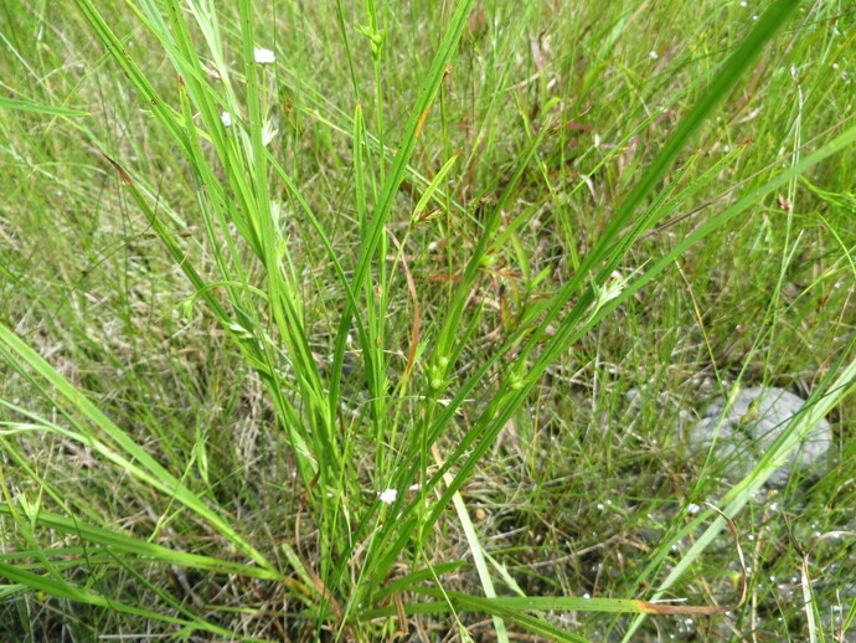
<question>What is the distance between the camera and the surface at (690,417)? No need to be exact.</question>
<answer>Around 88 cm</answer>
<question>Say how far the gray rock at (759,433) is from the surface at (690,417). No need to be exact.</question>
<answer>Around 6 cm</answer>
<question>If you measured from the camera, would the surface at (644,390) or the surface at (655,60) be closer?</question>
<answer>The surface at (644,390)</answer>
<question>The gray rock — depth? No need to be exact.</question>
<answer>Around 88 cm</answer>
